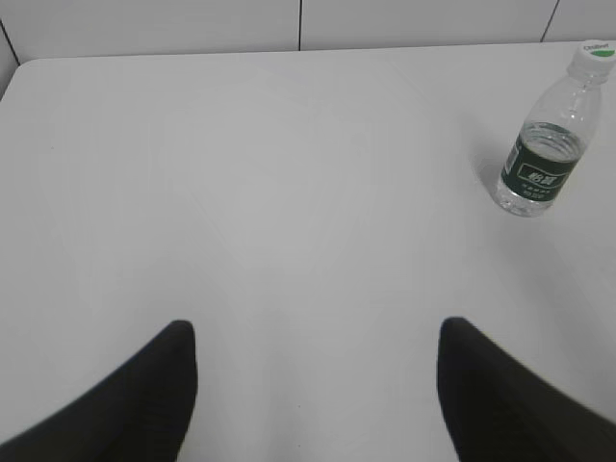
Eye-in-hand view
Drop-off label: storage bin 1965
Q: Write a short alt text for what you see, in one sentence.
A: A clear plastic bottle with a dark green label stands near the corner of a plain white surface.
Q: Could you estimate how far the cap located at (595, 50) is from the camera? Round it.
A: 0.40 meters.
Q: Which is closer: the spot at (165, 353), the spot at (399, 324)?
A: The spot at (165, 353).
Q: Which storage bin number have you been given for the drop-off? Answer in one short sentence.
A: The drop-off is storage bin 1965.
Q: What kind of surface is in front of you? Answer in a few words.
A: A plain, smooth white surface
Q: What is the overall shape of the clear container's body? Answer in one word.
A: Cylindrical
